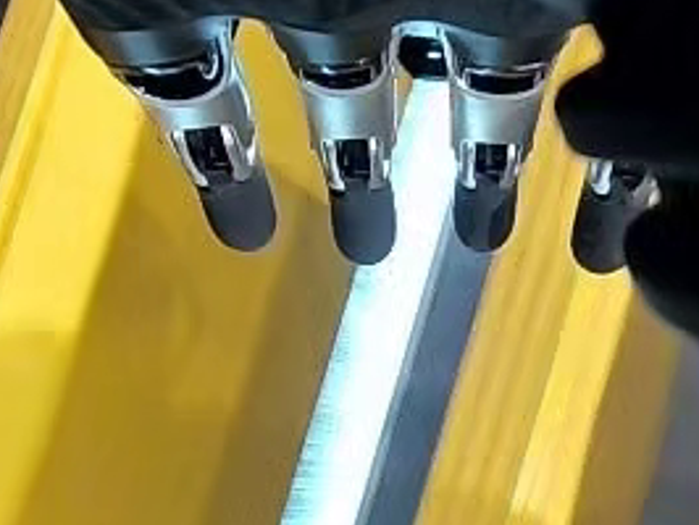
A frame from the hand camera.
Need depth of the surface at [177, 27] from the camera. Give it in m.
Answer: Approximately 0.11 m.
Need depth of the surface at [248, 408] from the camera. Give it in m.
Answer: Approximately 0.63 m.
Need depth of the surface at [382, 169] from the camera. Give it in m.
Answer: Approximately 0.18 m.
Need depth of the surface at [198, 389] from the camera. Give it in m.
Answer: Approximately 0.58 m.
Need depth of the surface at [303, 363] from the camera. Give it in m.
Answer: Approximately 0.70 m.
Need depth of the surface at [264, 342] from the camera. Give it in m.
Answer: Approximately 0.64 m.
